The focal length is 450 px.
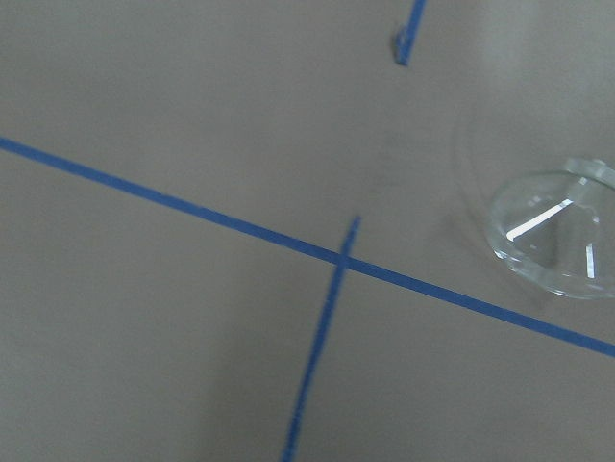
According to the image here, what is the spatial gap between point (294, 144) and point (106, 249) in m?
0.191

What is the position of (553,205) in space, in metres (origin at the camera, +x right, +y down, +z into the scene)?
(0.208, -0.023, 0.378)

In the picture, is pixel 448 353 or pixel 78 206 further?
pixel 78 206

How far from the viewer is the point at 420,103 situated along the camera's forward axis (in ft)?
1.270

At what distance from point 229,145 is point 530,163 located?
26.1 cm

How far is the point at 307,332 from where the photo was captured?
1.258ft

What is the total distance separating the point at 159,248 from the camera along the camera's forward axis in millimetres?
394

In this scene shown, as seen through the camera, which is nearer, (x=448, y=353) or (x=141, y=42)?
(x=448, y=353)

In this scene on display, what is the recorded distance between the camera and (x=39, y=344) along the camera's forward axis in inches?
15.57

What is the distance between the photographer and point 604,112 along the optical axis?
1.244ft

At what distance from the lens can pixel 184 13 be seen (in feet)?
1.318

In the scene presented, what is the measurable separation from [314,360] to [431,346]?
0.328ft

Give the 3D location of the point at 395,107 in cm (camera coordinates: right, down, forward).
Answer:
(7.6, -10.9, 38.8)

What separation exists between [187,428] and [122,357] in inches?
3.31

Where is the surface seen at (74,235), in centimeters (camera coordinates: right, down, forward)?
(-20.8, 0.2, 39.8)

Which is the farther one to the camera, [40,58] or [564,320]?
[40,58]

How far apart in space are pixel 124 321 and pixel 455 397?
0.291 meters

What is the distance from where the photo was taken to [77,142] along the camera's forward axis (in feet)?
1.318

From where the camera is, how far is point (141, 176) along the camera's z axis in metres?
0.397

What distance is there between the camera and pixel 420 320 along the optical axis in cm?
37.8

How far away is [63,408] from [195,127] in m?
0.274
